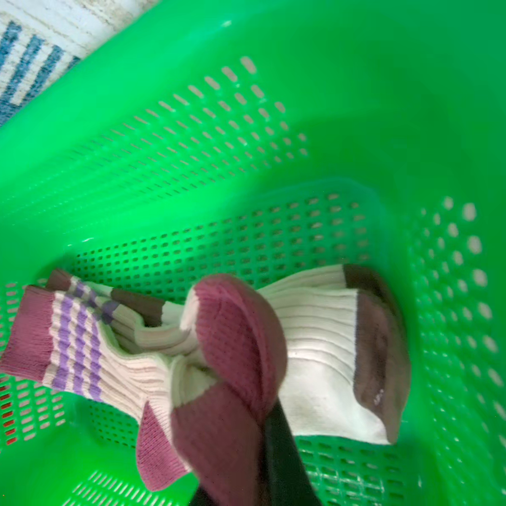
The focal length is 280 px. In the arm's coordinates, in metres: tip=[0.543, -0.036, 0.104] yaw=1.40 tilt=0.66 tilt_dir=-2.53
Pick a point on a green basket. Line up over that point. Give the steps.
Green basket: at (262, 141)
Spot straight below the gripper: (306, 359)
Gap right in the image ~ -0.019 m
Gap up in the image ~ 0.101 m
Image right, in the arm's axes = (cos(yaw), sin(yaw)) = (cos(1.40), sin(1.40)) = (0.170, 0.985)
Image up, in the arm's axes = (-sin(yaw), cos(yaw)) = (-0.985, 0.170)
Move = gap right * image right + gap up * image up = -0.019 * (0.170, 0.985) + 0.101 * (-0.985, 0.170) = (-0.103, -0.002) m
Target = tip + move = (0.543, -0.036) + (-0.103, -0.002) = (0.440, -0.038) m
Length of the move = sqrt((-0.103)**2 + (-0.002)**2) = 0.103 m
Already lined up (within 0.02 m)? 0.103 >= 0.02, so no
